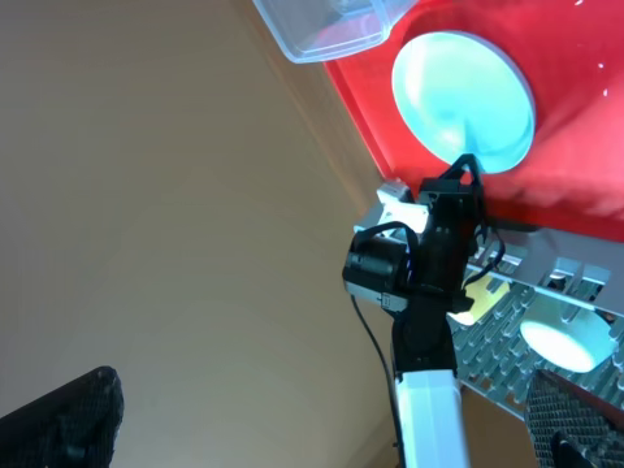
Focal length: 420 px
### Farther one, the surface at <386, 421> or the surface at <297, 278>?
the surface at <386, 421>

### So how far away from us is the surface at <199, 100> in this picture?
28.0 inches

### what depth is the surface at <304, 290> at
35.9 inches

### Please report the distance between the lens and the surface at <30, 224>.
24.6 inches

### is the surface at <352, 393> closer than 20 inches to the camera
no

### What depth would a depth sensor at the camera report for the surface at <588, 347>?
19.6 inches

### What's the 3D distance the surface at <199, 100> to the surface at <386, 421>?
37.3 inches

